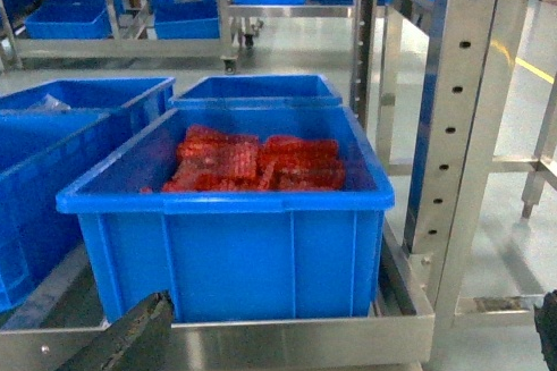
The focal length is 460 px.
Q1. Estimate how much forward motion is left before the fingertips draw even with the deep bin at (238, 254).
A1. Still 12.5 inches.

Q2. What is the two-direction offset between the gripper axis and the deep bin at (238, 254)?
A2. In the gripper frame, pointing the fingers straight at the deep bin at (238, 254) calls for a shift of 3.6 inches left and 8.9 inches down.

